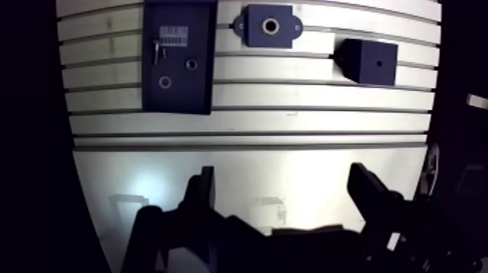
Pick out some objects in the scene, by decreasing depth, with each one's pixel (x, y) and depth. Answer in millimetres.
1. metal ring: [168, 84], 486 mm
2. dark blue box: [179, 35], 456 mm
3. blue block with flanges: [269, 26], 440 mm
4. metal ring: [270, 26], 440 mm

